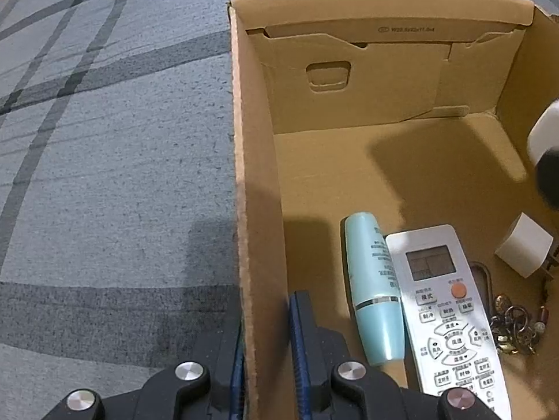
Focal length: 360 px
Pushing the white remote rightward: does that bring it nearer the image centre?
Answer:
No.
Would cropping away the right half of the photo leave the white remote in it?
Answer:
No.
